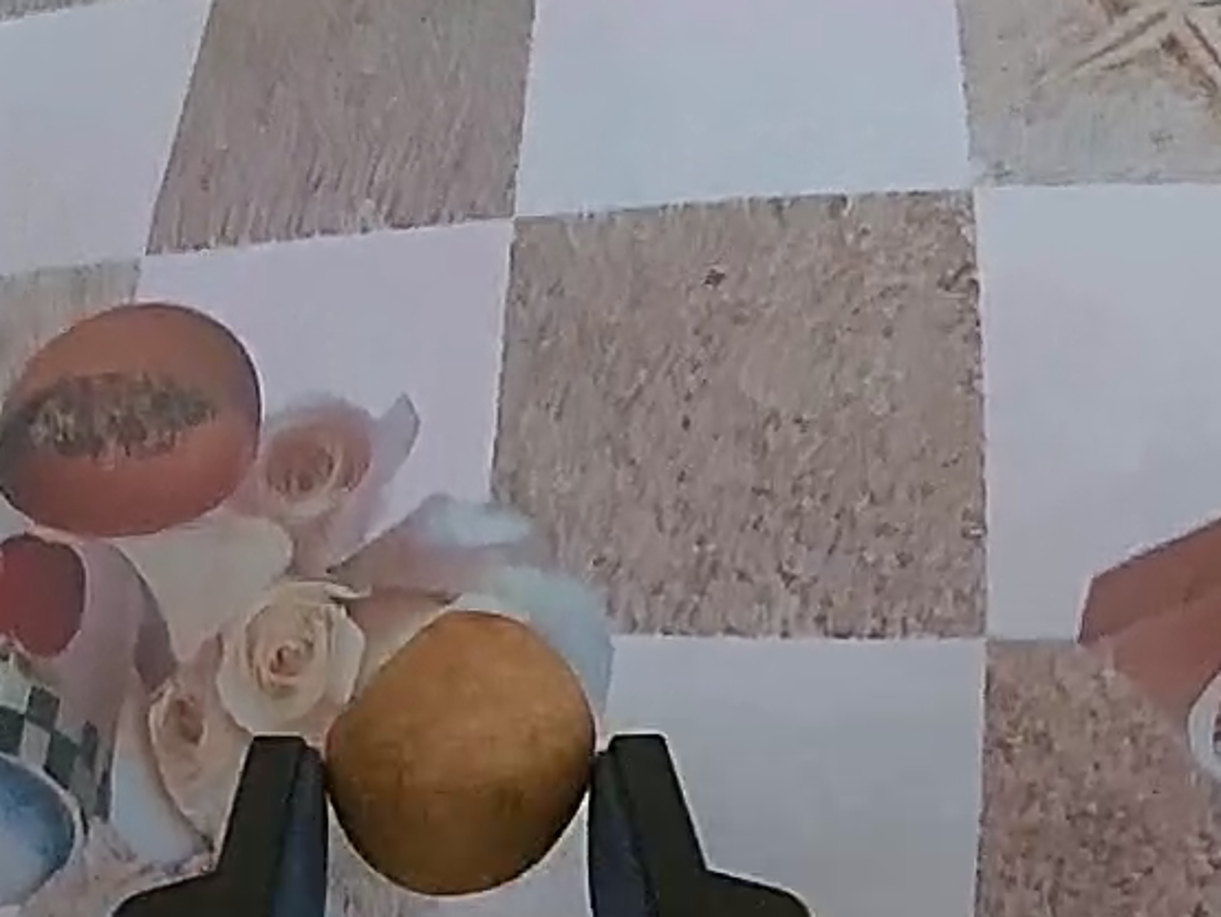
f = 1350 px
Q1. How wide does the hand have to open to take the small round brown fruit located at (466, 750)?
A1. The physical width of the small round brown fruit located at (466, 750) comes out to 2.6 centimeters.

